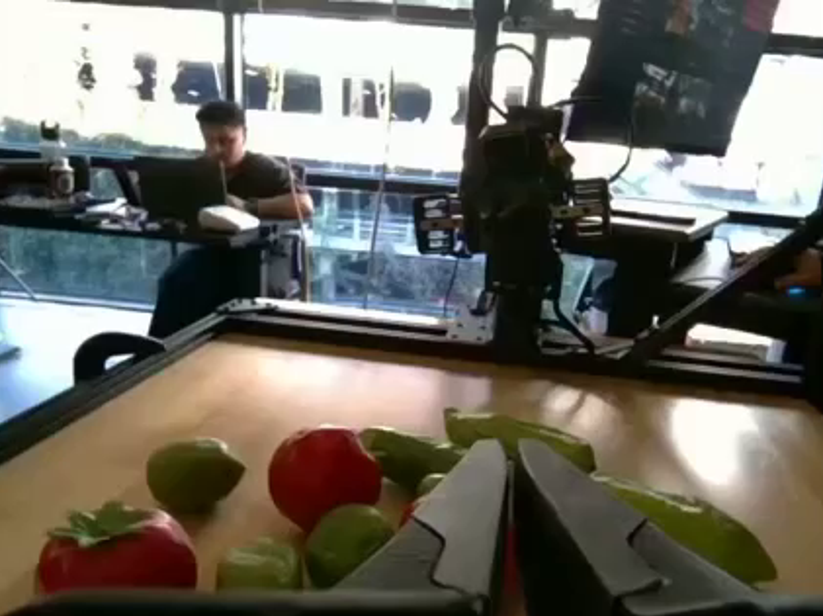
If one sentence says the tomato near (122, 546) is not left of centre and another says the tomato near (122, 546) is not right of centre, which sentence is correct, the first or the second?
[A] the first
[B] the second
B
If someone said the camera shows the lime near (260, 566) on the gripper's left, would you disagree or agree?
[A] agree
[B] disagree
A
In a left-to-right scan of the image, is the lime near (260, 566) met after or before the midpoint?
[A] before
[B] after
A
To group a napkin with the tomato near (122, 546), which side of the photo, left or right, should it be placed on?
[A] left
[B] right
A
